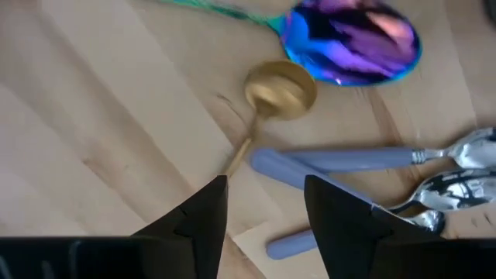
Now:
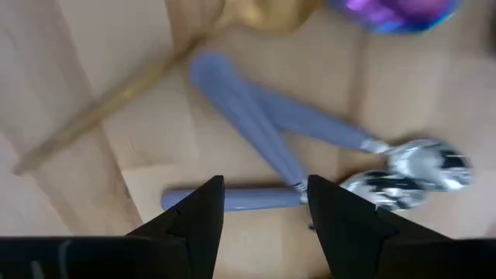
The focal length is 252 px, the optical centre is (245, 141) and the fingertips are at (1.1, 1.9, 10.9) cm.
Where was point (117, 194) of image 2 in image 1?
[234, 254]
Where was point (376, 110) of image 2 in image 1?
[413, 124]
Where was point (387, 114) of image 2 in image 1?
[426, 122]
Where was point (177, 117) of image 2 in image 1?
[254, 191]
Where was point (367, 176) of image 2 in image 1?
[429, 183]
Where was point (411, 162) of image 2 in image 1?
[473, 155]
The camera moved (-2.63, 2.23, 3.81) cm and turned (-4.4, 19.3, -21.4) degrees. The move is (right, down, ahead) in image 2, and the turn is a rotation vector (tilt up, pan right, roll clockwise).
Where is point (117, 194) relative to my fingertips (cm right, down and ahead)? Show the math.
In image 1: (234, 254)
Lens distortion: small
Corrected for the turn = (234, 254) rotated by (4.4, -19.3, 21.4) degrees = (106, 213)
Shift in y = 213 - 194 = 19 px
Pixels from centre = 213 - 141 = 72 px
Depth = (focal length × move down - pixels from centre × move ahead) / shift = (252 × 2.23 - 72 × 3.81) / 19 = (561.96 - 274.32) / 19 = 287.64 / 19 = 15.1 cm
Right of the camera = (x - centre x) × depth / focal length = (117 - 245) × 15.1 / 252 = -7.7 cm
Down from the camera = (y - centre y) × depth / focal length = (194 - 141) × 15.1 / 252 = 3.2 cm
From the fingertips = (right, down, depth) - fingertips = (-7.7, 3.2, 15.1) - (1.1, 1.9, 10.9) = (-8.8, 1.3, 4.2) cm
If I closed now, would that point be between the fingertips? no
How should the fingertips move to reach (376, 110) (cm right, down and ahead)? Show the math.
In image 1: (413, 124)
Lens distortion: small
Corrected for the turn = (413, 124) rotated by (4.4, -19.3, 21.4) degrees = (310, 148)
Shift in x = 310 - 376 = -66 px
Pixels from centre = 310 - 245 = 65 px
Depth = (focal length × move right - pixels from centre × move ahead) / shift = (252 × (-2.63) - 65 × 3.81) / (-66) = (-662.76 - 247.65) / (-66) = -910.41 / (-66) = 13.8 cm
Right of the camera = (x - centre x) × depth / focal length = (376 - 245) × 13.8 / 252 = 7.2 cm
Down from the camera = (y - centre y) × depth / focal length = (110 - 141) × 13.8 / 252 = -1.7 cm
From the fingertips = (right, down, depth) - fingertips = (7.2, -1.7, 13.8) - (1.1, 1.9, 10.9) = (6.1, -3.6, 2.9) cm
If I closed now, would that point be between the fingertips? no
